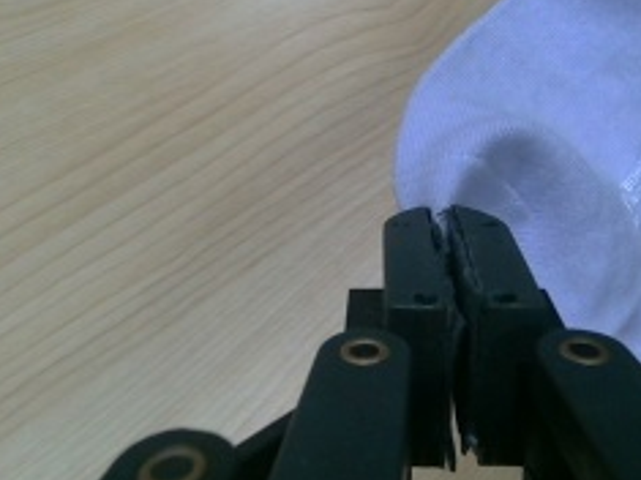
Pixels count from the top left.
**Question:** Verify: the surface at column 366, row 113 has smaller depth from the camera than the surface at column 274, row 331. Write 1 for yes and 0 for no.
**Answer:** 0

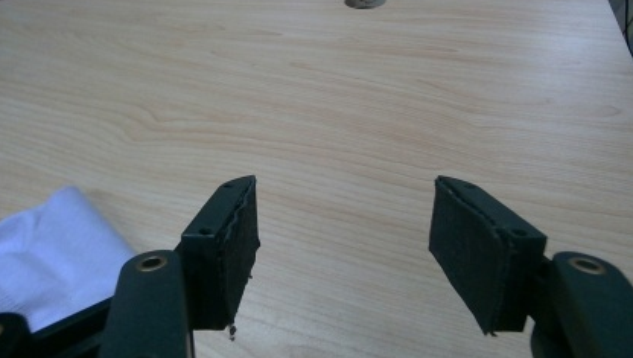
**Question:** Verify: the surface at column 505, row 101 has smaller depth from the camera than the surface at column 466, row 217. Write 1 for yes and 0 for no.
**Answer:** 0

